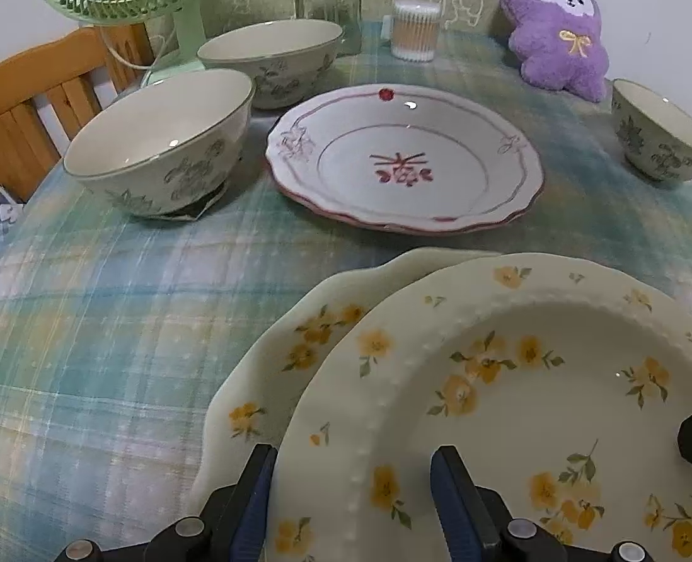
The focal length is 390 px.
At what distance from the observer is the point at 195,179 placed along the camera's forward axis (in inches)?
7.74

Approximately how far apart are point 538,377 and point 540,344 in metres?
0.01

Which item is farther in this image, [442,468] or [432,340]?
[432,340]

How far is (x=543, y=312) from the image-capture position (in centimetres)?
13.7

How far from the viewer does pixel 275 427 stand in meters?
0.12

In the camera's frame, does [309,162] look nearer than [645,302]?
No

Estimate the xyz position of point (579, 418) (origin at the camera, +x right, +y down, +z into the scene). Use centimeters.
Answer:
(9.4, 5.1, 12.7)

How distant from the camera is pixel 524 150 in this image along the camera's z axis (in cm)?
23.1

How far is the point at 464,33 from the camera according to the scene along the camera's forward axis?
0.46 meters

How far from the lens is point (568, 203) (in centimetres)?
24.7

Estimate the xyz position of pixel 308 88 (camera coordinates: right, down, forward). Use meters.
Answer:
(-0.031, -0.164, 0.298)

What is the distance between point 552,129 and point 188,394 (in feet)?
1.21

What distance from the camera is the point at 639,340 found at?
126mm

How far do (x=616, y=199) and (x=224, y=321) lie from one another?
30.2 cm

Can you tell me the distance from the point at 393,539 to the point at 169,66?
1.692 ft

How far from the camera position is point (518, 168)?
0.735ft

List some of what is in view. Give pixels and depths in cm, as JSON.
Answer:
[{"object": "yellow-flowered plate", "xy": [508, 436], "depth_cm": 12.6}, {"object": "red-patterned plates", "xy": [407, 159], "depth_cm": 26.0}, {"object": "bench", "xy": [98, 316], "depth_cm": 19.6}]

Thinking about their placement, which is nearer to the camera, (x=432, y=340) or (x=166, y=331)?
(x=432, y=340)
